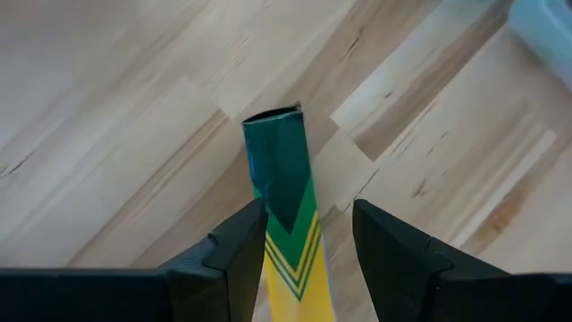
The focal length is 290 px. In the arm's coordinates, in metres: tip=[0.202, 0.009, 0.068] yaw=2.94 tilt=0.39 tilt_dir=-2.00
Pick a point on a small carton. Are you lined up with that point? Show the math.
Small carton: pixel (281, 201)
Spot straight below the gripper: (300, 203)
Gap right in the image: about -0.009 m
Gap up in the image: about 0.001 m
Image right, in the arm's axes = (cos(yaw), sin(yaw)) = (cos(2.94), sin(2.94)) = (-0.980, 0.200)
Image up, in the arm's axes = (-sin(yaw), cos(yaw)) = (-0.200, -0.980)
Move = gap right * image right + gap up * image up = -0.009 * (-0.980, 0.200) + 0.001 * (-0.200, -0.980) = (0.009, -0.003) m
Target = tip + move = (0.202, 0.009) + (0.009, -0.003) = (0.211, 0.006) m
Length of the move = sqrt(0.009^2 + (-0.003)^2) = 0.009 m
Lined up (within 0.02 m)? 0.009 < 0.02, so yes
